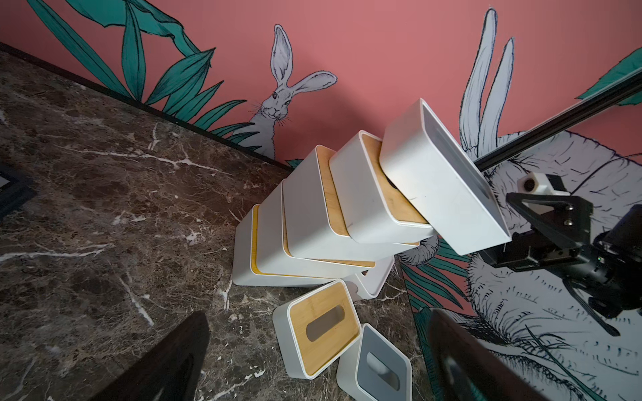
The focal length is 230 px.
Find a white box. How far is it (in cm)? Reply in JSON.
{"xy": [426, 164], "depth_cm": 23.5}
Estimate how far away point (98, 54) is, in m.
0.43
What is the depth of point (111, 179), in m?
0.39
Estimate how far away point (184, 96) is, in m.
0.52
